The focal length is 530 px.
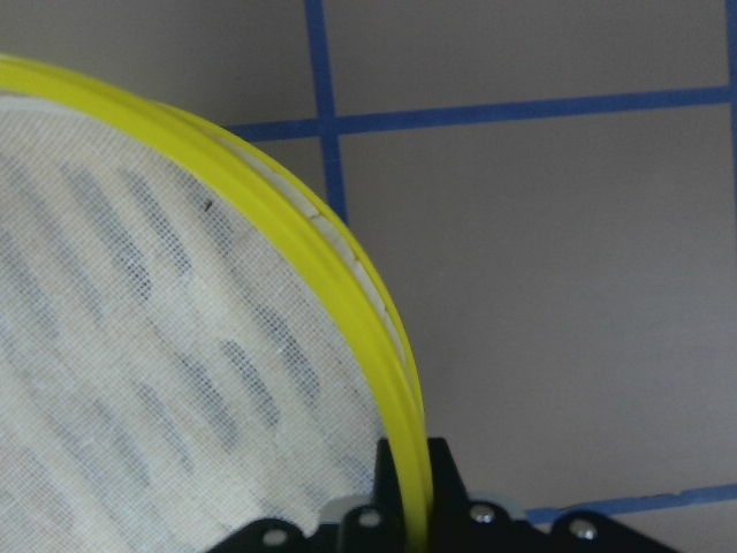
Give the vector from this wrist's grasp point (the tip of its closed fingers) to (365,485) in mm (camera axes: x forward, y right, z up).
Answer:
(8, -14, -7)

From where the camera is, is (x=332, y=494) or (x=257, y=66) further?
(x=257, y=66)

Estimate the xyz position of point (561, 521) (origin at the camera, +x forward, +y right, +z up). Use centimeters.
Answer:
(10.9, 3.8, -5.1)

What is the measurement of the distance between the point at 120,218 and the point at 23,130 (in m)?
0.035

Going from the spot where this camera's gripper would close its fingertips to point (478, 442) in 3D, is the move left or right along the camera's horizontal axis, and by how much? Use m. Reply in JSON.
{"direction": "right", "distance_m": 0.049}

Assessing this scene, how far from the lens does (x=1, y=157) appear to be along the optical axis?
0.159 meters

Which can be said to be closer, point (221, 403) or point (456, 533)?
point (456, 533)

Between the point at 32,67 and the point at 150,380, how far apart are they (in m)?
0.105

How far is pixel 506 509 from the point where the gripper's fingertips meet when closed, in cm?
4.8

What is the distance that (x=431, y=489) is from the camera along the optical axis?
132 mm

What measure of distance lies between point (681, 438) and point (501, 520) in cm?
26.3

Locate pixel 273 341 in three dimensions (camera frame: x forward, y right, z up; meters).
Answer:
(0.171, -0.033, -0.022)

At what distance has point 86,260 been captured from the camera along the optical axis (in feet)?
0.569

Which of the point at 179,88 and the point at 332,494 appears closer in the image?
the point at 332,494

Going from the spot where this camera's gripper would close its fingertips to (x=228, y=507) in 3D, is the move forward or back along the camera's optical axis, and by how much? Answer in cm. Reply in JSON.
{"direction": "forward", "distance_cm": 2.8}

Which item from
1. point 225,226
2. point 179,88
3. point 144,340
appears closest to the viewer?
point 225,226

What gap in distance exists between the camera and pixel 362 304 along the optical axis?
0.131 metres

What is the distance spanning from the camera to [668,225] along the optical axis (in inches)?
12.09

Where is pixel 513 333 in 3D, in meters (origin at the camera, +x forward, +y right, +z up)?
(0.307, 0.079, -0.035)

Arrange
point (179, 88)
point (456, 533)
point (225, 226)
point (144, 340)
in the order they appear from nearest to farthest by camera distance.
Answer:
point (456, 533) < point (225, 226) < point (144, 340) < point (179, 88)

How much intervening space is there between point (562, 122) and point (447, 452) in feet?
0.723

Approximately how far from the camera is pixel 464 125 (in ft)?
0.973

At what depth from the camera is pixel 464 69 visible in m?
0.294

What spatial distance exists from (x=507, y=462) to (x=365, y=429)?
0.590 feet

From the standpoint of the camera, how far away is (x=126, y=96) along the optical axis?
0.422 feet

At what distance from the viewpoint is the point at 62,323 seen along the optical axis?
0.601ft

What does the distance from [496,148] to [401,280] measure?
0.092 m
